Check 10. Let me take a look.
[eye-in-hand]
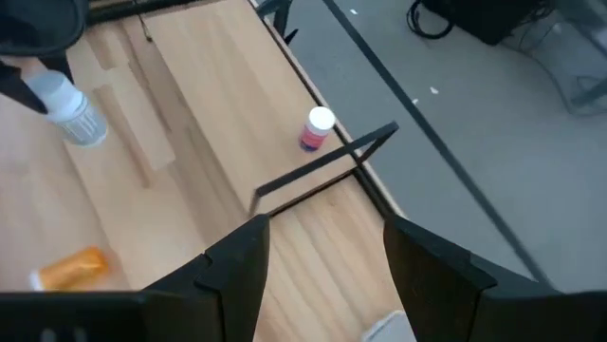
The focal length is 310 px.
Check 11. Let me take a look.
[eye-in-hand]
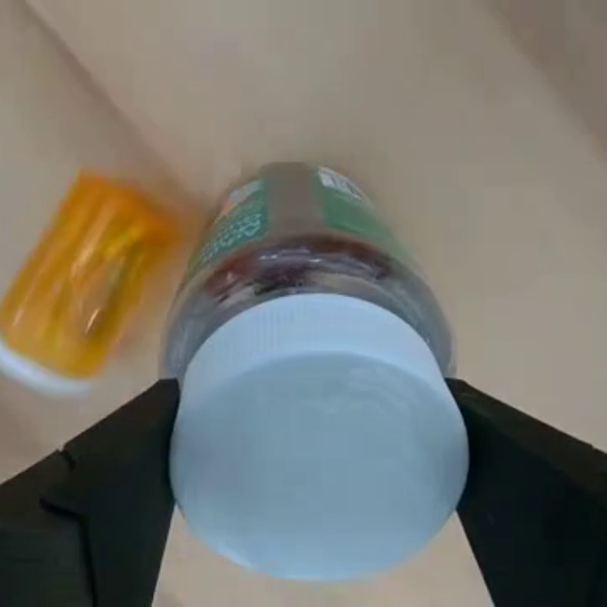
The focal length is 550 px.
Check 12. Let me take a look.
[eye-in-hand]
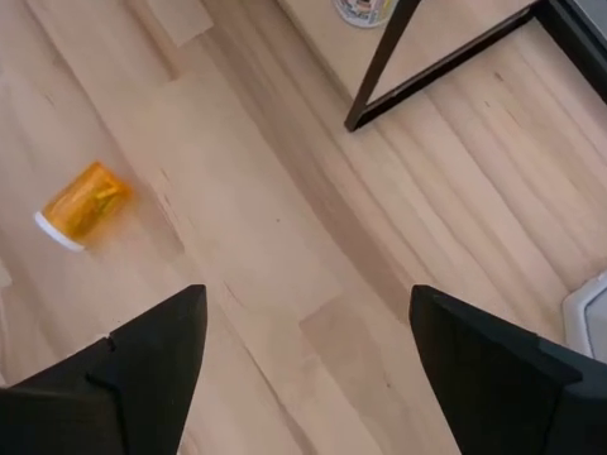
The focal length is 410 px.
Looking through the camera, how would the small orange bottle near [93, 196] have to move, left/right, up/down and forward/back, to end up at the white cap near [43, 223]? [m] left 0.032, down 0.022, back 0.017
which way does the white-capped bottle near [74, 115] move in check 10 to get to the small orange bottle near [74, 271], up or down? down
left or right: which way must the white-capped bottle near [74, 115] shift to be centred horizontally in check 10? right
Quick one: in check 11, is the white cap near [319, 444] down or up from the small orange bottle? down
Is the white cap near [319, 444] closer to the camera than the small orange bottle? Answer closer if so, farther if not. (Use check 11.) closer
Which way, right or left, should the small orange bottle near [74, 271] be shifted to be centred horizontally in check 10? right
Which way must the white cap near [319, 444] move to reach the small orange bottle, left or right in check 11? left
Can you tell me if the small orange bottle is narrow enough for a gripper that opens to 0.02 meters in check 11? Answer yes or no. No
